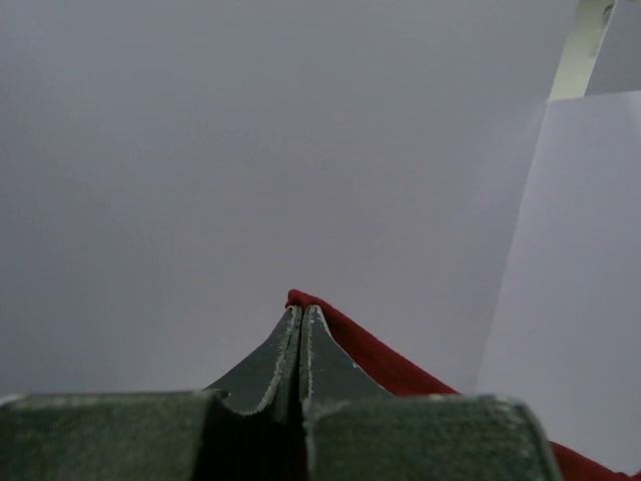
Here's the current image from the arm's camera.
The actual distance between the spot at pixel <570, 183> and the spot at pixel <492, 386> is close to 61 cm.
In camera coordinates, the spot at pixel <550, 102> has a depth of 97 cm.
Of the pair the spot at pixel <570, 183> and the spot at pixel <210, 257>, the one farther out is the spot at pixel <570, 183>.
As far as I can tell, the spot at pixel <161, 248> is 73 cm from the camera.
From the viewpoint of this photo, the spot at pixel <492, 386> is 113 cm away.
The distance between the camera and the spot at pixel <436, 324> comes out to 104 cm.
